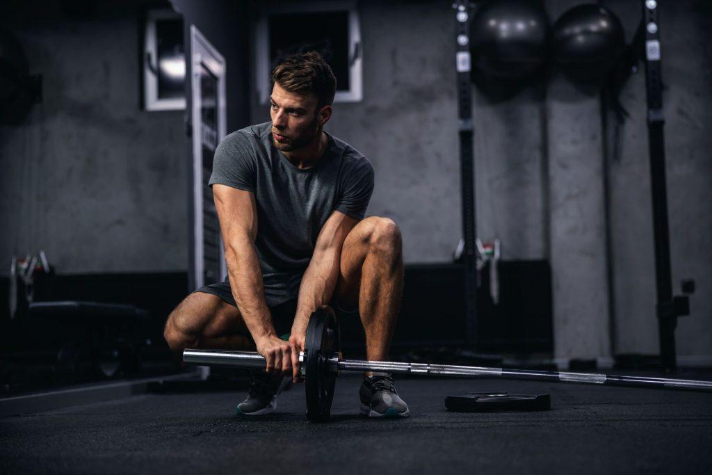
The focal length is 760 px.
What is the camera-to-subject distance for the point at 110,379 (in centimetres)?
361

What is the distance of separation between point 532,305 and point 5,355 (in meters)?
3.32

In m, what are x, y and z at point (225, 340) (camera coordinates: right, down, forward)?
(-0.35, 0.28, 2.06)

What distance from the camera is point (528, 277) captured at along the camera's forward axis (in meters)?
5.05

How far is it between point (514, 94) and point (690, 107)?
1.18 meters

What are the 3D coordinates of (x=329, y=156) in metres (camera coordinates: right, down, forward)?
(-0.07, -0.22, 2.09)

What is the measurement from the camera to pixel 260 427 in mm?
1820

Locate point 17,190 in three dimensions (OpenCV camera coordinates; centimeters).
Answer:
(-232, -32, 519)

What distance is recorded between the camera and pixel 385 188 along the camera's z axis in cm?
532

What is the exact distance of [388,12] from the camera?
5.39 meters

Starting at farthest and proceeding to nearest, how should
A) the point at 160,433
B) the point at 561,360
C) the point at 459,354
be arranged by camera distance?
1. the point at 561,360
2. the point at 459,354
3. the point at 160,433

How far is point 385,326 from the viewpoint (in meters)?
1.99

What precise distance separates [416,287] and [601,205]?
4.38ft

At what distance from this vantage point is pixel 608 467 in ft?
3.91

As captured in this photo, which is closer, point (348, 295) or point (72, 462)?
point (72, 462)

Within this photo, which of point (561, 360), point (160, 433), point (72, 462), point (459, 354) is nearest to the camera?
point (72, 462)

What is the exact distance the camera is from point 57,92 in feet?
17.3

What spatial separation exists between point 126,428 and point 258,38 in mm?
4029

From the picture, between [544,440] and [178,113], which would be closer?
[544,440]

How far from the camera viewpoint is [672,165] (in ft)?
16.9

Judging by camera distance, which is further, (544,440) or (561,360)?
(561,360)

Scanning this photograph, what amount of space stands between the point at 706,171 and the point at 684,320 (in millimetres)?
1013

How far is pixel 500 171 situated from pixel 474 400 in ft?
10.9
